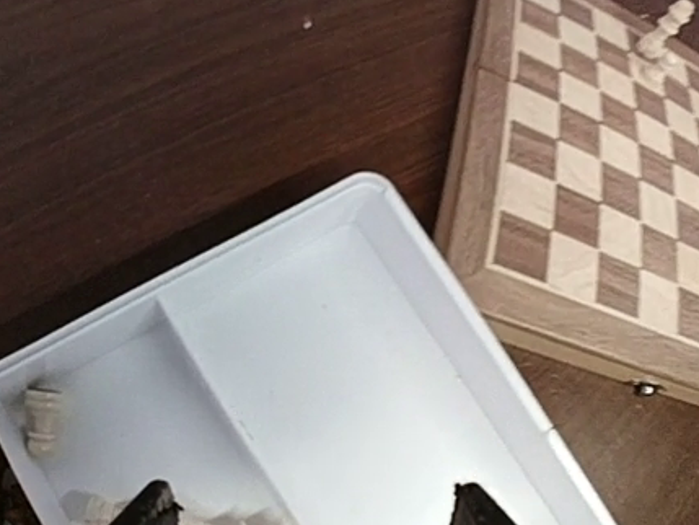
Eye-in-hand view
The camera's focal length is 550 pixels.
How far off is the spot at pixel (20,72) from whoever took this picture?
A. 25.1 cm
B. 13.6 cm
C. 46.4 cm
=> A
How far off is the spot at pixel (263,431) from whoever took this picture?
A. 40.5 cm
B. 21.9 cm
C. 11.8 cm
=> B
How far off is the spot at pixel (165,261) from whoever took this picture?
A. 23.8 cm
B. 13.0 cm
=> A
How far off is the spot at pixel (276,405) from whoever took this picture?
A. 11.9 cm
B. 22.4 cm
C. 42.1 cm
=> B
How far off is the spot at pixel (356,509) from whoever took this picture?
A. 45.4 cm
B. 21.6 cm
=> B
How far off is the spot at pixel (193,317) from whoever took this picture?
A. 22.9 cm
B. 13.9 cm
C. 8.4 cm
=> A
